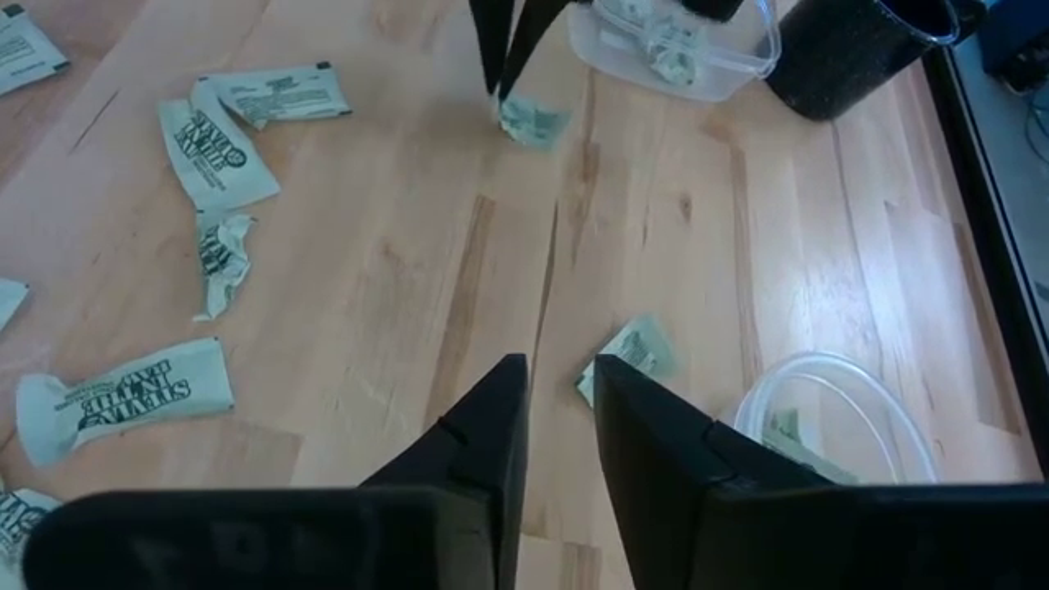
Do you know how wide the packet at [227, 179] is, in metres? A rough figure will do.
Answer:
0.03 metres wide.
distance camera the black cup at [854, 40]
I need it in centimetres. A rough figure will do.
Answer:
About 36 centimetres from the camera.
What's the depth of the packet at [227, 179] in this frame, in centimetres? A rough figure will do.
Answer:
Approximately 23 centimetres.
